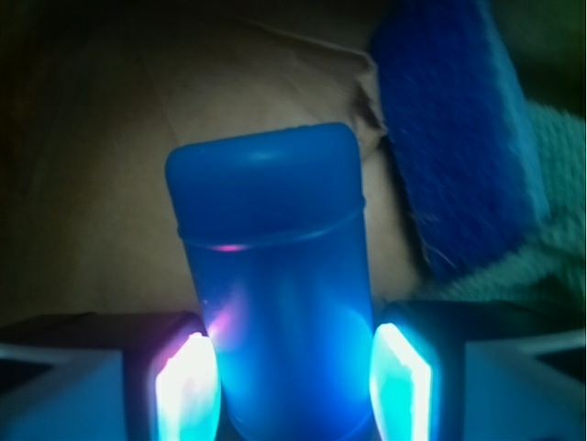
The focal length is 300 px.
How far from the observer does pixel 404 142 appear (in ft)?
0.252

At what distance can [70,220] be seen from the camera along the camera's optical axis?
0.332 ft

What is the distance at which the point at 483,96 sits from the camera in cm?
6.3

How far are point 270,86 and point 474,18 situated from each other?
0.055 m

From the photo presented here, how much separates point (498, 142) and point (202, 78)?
83 mm

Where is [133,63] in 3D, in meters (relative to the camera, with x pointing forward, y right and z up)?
(0.096, -0.048, 0.053)

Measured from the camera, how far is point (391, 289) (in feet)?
0.288

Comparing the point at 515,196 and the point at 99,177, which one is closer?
the point at 515,196

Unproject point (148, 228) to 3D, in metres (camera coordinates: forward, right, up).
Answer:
(0.098, -0.043, -0.001)

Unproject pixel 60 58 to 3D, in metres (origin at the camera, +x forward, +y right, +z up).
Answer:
(0.096, -0.076, 0.057)

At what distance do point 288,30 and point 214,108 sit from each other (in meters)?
0.032

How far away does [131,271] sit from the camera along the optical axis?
0.328 feet

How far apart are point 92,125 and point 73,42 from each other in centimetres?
3.0

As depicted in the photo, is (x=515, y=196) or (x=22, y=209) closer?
(x=515, y=196)

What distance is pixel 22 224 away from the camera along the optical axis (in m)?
0.102

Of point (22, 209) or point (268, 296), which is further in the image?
point (22, 209)

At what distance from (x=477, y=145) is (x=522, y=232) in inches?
0.84

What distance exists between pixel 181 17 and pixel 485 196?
0.101 m

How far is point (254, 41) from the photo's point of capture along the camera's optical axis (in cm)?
9.1

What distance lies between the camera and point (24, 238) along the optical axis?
0.336 ft

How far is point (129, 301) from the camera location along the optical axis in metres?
0.101
